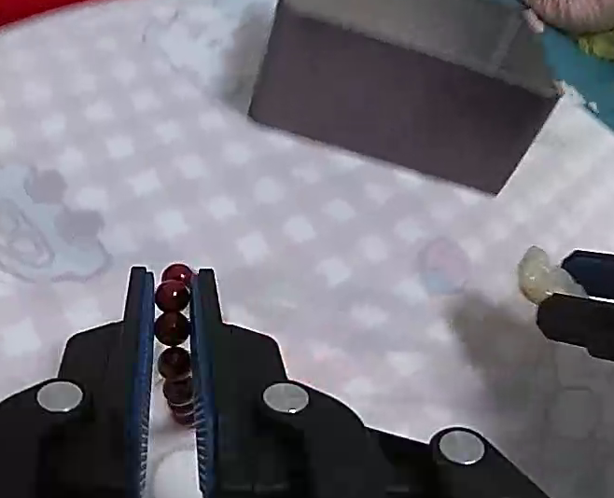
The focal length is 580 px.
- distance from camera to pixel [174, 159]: 248 mm
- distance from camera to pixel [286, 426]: 75 mm
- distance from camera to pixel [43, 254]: 200 mm
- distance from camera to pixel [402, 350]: 225 mm
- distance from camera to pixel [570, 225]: 306 mm
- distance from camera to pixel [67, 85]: 255 mm
